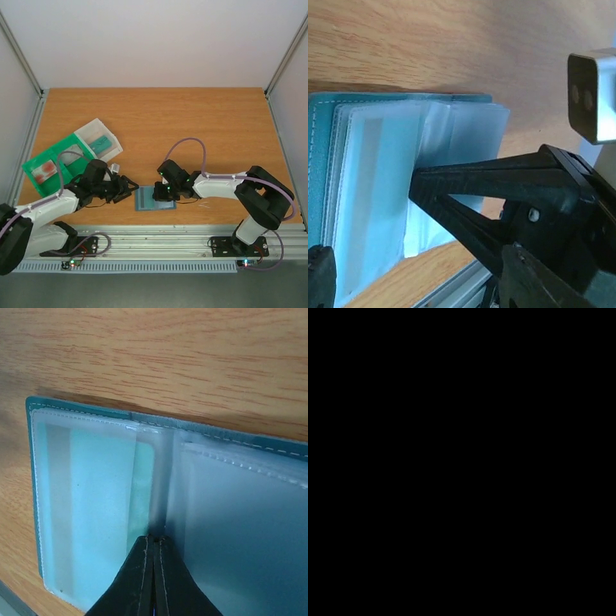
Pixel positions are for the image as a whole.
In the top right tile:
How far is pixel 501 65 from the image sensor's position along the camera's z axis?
249mm

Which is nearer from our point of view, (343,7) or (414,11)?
(343,7)

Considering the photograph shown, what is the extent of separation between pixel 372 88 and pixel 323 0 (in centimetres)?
4.2

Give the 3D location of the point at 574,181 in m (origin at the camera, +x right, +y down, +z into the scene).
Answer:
(0.053, 0.013, 0.165)

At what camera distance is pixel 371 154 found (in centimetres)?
13.6

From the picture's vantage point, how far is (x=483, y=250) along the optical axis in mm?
172

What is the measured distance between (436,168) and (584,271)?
8.3cm

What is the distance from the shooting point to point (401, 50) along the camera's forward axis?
0.487 feet

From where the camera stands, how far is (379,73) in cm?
14.0

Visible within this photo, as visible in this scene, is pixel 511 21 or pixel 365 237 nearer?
pixel 365 237

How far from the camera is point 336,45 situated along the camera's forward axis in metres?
0.116

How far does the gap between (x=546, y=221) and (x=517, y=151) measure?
19.0 centimetres

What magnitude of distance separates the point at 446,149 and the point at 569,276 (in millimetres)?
86

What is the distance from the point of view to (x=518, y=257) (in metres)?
0.092

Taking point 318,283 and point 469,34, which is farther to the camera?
point 469,34

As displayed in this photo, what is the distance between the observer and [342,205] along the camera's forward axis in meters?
0.130

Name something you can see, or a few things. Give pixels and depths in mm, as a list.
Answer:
- card holder (316, 175): 117 mm

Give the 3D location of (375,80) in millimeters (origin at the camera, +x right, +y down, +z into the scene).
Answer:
(-38, -32, 140)
